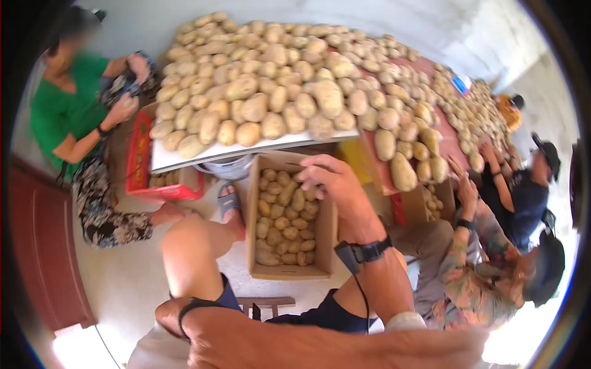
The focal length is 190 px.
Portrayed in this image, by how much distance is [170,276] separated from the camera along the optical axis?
0.262 m

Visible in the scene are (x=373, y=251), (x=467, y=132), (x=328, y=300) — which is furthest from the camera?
(x=467, y=132)

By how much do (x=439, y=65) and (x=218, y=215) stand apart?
1.511 metres

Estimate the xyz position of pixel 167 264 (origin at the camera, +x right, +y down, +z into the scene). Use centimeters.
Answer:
(-22.9, 13.8, 25.9)

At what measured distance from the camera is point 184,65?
43.2 centimetres

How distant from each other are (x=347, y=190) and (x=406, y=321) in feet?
0.910

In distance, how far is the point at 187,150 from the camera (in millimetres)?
389

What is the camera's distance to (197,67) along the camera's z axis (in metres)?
0.454

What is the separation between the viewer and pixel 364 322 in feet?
1.092

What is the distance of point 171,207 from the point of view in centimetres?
67.5

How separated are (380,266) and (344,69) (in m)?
0.524

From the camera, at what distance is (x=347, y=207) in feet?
1.021

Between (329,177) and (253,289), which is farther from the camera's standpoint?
(253,289)

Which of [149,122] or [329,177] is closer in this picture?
[329,177]

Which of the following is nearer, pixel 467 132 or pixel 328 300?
pixel 328 300

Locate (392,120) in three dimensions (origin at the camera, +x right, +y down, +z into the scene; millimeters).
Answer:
(269, -184, 452)

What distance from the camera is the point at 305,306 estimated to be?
2.467ft

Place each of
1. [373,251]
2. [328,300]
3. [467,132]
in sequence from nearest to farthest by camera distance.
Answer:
1. [373,251]
2. [328,300]
3. [467,132]

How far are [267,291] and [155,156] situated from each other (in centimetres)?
68.1

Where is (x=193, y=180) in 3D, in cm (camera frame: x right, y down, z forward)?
(-37.7, -2.2, 62.7)

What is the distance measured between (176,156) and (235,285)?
59.0 centimetres

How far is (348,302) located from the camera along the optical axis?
0.374 metres

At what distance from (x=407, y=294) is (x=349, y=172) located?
0.266 m
